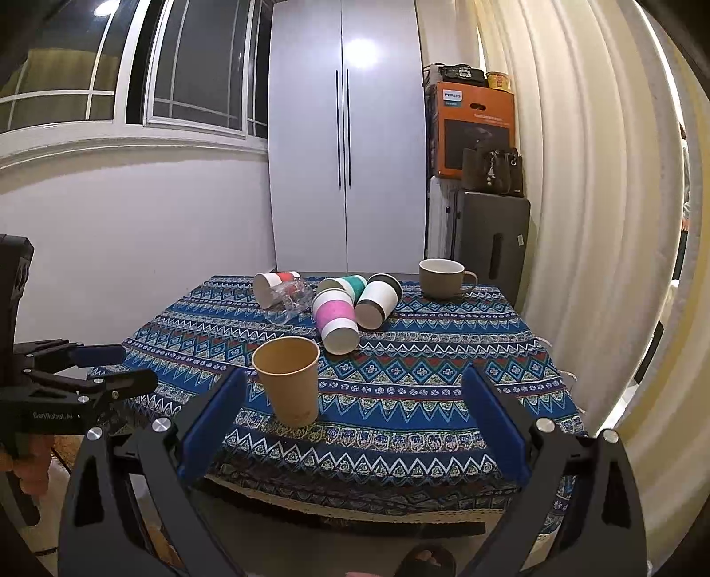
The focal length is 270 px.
[request] Distance of the surface at 380,173 from camera < 0.62 meters?
[reply] nope
[request] Depth of the surface at 453,470 from the viewer?
[reply] 0.215 meters
[request] What distance is the surface at 397,97 from the camera at?
[reply] 1.313 meters
[request] Depth reading at the surface at 235,99?
[reply] 1.156 meters
[request] Checking: how far is the surface at 415,322 from my camera right now?
[reply] 0.490 meters
[request] Camera-wise, the surface at 447,493 or the surface at 232,508, which is closer?
[reply] the surface at 447,493
